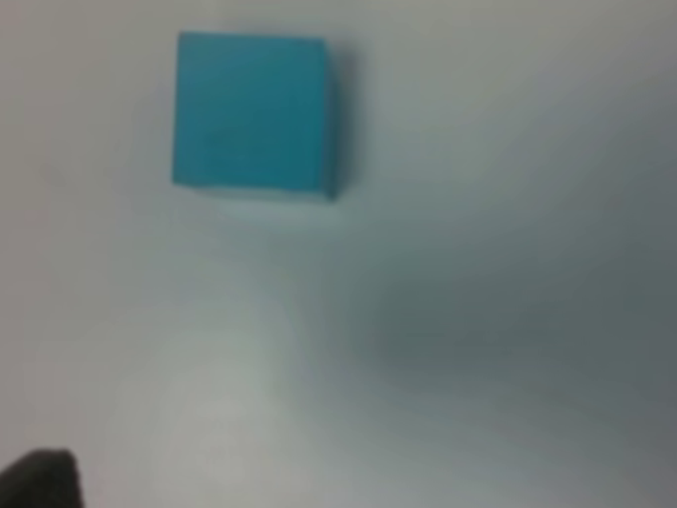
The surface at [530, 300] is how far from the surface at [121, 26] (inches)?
Roughly 6 inches in a straight line.
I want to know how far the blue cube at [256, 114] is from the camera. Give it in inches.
Looks like 8 inches.
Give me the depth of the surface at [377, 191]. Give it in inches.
10 inches from the camera.
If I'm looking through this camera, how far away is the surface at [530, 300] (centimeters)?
Roughly 24 centimeters from the viewpoint.
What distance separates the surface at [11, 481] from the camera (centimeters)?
That's 11 centimeters.
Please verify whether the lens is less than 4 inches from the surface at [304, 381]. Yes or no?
No.
